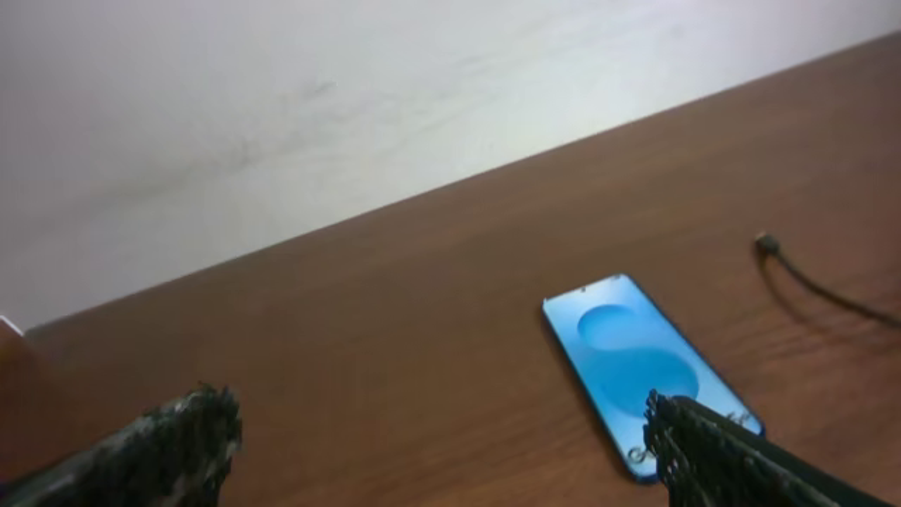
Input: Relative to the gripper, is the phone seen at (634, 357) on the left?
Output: No
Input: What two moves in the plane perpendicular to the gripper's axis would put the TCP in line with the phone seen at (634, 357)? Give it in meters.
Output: Right by 0.122 m, down by 0.122 m
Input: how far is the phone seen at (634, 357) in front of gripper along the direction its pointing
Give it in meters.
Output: 0.171 m
